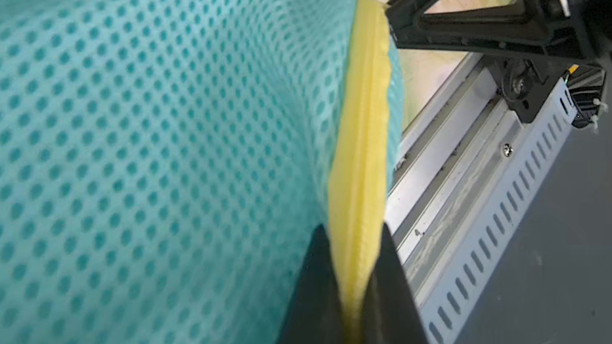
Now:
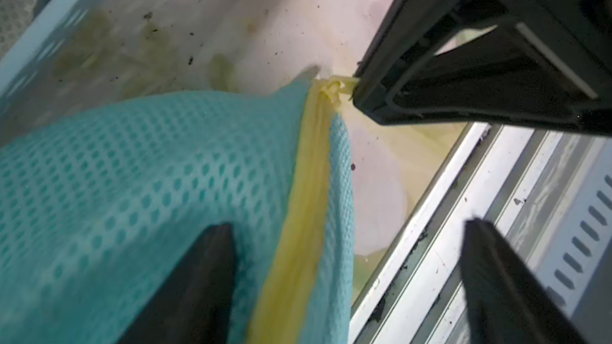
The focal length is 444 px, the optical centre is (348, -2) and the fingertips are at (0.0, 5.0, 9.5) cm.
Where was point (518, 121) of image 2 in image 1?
[504, 45]
